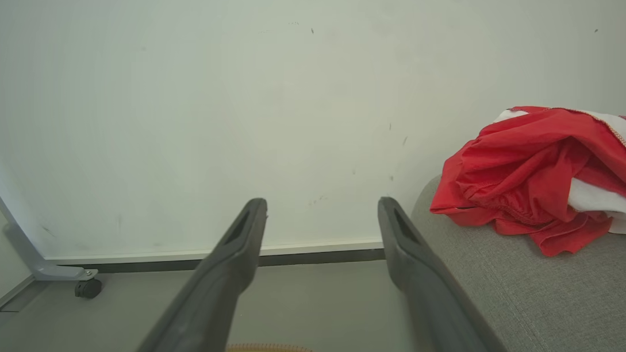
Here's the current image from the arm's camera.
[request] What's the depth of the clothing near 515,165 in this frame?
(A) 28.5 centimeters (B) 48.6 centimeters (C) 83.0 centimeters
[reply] A
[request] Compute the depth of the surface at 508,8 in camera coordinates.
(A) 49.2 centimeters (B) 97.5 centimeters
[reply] A
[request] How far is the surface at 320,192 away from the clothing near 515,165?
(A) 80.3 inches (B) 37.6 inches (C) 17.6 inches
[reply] C
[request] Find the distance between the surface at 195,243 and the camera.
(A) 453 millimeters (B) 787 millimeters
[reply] B
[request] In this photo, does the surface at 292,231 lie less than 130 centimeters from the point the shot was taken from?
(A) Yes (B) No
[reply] A
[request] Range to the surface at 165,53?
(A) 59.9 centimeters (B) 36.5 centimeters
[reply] A
